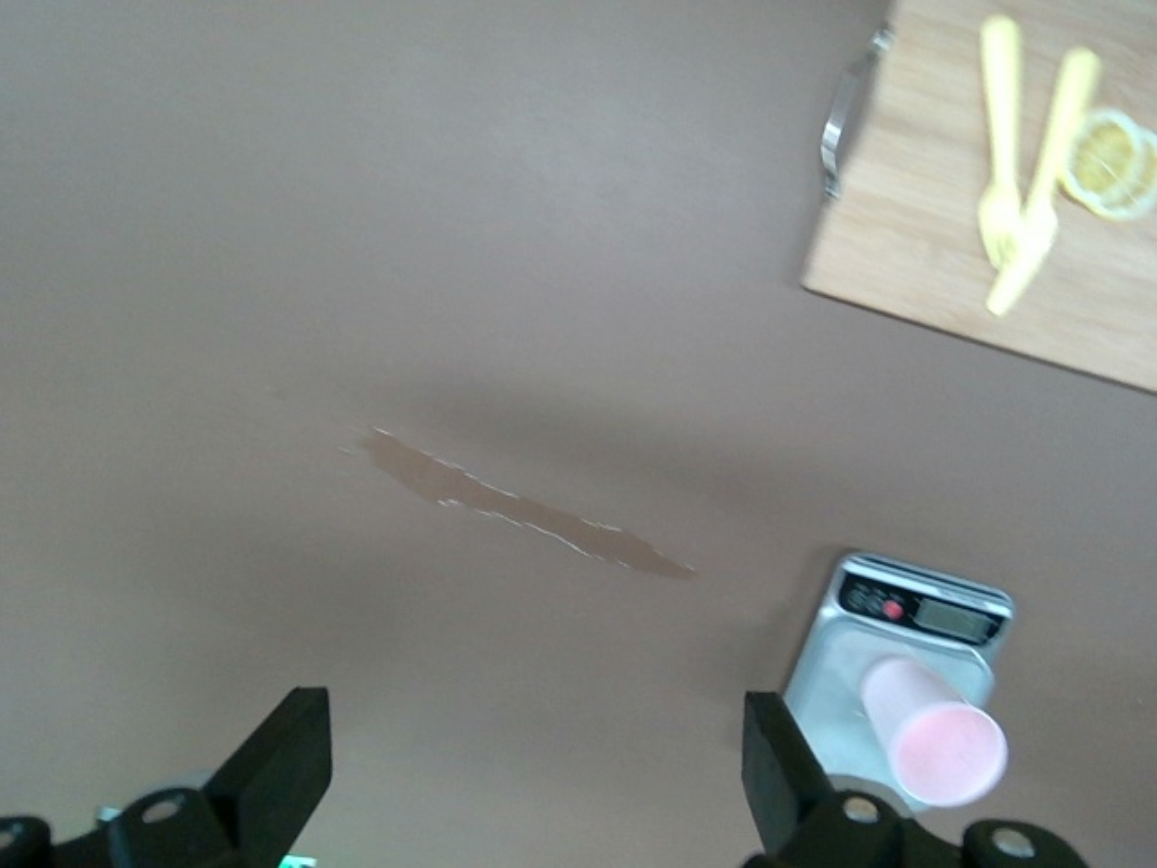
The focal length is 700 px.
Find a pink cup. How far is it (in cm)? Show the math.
Location: (946, 749)
Edge pixels: (895, 774), (957, 694)
Size in pixels = √((957 - 895)² + (774 - 694)²) = 101 px
Actual size ≈ 6.9 cm
Depth = focal length · actual size / size in pixels = 700 · 6.9 / 101 = 47.8 cm
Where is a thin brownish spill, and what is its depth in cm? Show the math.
Location: (436, 480)
Edge pixels: (367, 449), (676, 578)
Size in pixels = √((676 - 367)² + (578 - 449)²) = 335 px
Actual size ≈ 26.6 cm
Depth = focal length · actual size / size in pixels = 700 · 26.6 / 335 = 55.6 cm
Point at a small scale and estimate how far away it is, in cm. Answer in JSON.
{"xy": [886, 606], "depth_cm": 54.8}
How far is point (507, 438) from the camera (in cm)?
54.3
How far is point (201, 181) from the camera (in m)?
0.501
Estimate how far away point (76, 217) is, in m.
0.508
